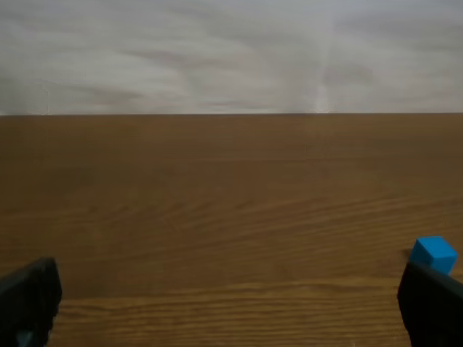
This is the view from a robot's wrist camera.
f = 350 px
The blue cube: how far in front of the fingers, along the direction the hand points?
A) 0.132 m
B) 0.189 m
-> B
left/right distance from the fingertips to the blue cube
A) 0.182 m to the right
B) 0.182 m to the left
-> A
